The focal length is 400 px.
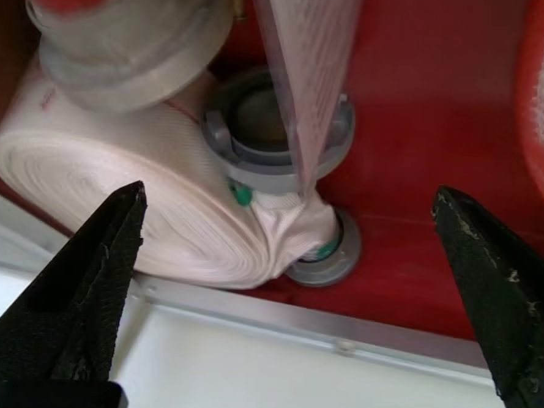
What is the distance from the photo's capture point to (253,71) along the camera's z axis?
0.31 metres

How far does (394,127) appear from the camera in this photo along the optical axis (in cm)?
35.4

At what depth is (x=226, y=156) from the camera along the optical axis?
275 millimetres

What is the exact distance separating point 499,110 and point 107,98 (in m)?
0.28

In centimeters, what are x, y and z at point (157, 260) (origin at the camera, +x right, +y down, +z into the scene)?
(-12.2, 6.0, 42.1)

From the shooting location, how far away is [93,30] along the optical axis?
0.17 m

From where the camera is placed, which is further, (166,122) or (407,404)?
(407,404)

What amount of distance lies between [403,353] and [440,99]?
0.778 feet

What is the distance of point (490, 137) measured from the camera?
1.130 feet

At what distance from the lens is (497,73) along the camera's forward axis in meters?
0.28

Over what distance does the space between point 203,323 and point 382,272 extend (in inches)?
8.88

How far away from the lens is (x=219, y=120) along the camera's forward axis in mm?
287

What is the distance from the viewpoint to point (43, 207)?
0.35 metres

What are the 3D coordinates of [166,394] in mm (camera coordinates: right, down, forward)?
(-120, 218, 451)

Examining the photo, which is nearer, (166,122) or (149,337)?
(166,122)

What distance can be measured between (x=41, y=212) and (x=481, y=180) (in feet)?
1.37

